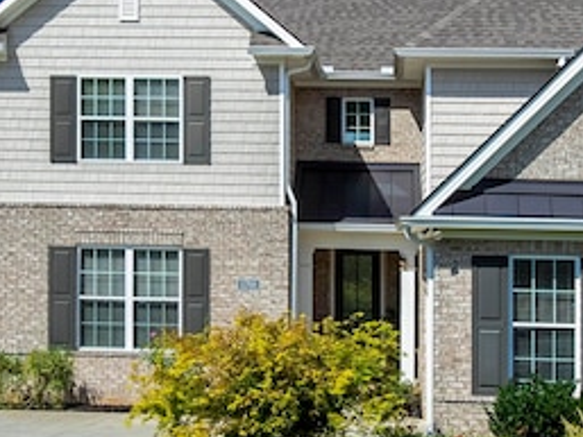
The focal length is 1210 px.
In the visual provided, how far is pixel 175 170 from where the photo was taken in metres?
19.2

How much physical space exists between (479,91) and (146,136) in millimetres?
5410

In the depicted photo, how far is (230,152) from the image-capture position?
19134mm

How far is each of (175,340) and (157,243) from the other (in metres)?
7.03

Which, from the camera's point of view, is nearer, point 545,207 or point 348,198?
point 545,207

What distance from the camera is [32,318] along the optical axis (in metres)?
19.6

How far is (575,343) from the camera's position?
14.4 meters

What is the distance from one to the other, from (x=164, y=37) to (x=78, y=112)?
5.82 feet

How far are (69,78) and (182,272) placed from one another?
351 cm

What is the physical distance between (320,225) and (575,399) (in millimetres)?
7279

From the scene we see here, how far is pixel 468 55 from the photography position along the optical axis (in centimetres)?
1907

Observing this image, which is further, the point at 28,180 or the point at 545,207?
the point at 28,180

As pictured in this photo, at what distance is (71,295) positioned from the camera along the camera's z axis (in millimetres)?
19360

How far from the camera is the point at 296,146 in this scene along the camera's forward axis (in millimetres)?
21275

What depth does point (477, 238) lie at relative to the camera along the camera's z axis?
14601mm

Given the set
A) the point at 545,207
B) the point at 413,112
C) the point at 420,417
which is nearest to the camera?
the point at 545,207

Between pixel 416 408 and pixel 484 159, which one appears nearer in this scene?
pixel 484 159

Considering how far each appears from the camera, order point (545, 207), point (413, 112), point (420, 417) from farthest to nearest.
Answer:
point (413, 112) → point (420, 417) → point (545, 207)

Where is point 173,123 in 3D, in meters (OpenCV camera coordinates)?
(-1.81, -1.49, 19.26)

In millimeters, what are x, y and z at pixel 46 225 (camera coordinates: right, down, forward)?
(-3764, 104, 19477)

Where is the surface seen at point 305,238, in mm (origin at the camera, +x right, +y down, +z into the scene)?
(235, 339, 20233)

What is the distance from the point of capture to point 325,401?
11.8 m

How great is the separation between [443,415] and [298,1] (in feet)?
38.3
